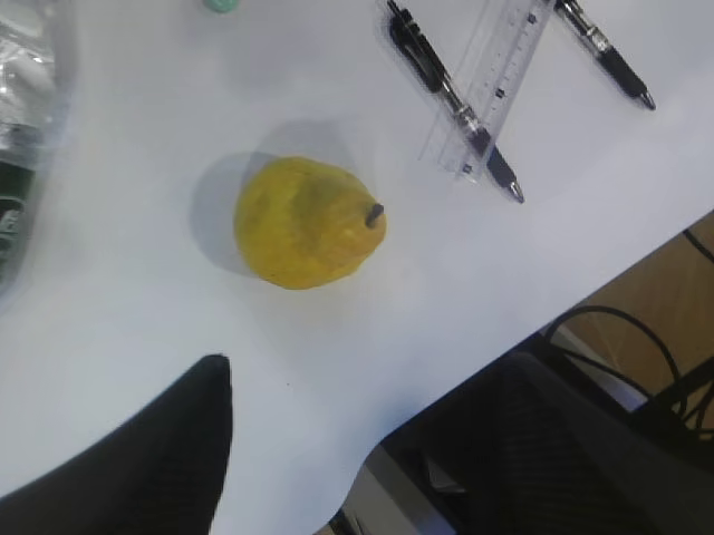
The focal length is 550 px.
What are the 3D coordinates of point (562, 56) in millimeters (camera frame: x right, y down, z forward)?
(131, -123, 352)

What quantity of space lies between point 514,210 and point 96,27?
0.257 metres

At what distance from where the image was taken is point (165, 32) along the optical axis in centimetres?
28.5

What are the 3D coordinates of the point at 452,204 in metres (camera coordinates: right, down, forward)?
(0.058, -0.028, 0.338)

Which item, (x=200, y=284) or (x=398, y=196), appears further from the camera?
(x=398, y=196)

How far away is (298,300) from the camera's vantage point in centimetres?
31.5

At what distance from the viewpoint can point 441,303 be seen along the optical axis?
34.2 centimetres

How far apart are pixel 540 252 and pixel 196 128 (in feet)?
0.738

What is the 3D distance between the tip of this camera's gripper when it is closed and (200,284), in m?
0.200

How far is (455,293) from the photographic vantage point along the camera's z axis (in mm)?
344

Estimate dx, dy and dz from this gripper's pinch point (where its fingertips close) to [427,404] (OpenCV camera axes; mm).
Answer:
(41, 65, 224)

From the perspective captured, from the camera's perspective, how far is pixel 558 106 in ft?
1.162

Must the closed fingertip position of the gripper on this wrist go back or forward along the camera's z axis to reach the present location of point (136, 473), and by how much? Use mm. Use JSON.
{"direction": "back", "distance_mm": 46}

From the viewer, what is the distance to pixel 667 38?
375 millimetres

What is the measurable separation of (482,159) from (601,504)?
0.278m

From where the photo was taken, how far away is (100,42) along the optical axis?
0.277m

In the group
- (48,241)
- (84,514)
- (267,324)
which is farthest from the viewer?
(267,324)

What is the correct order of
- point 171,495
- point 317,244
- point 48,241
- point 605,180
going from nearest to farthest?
point 171,495, point 317,244, point 48,241, point 605,180

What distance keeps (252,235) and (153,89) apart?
0.098 meters

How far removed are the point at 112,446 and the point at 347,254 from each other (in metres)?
0.167

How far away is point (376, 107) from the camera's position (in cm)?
32.0

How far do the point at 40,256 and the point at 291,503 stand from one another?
0.194m

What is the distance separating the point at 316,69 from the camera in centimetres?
30.9

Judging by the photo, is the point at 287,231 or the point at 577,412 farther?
the point at 287,231

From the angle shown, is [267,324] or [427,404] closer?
[267,324]

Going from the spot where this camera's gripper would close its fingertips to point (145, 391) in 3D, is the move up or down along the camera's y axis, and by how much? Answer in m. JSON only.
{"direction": "down", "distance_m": 0.045}

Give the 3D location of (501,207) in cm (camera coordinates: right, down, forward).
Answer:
(9.1, -2.6, 34.8)
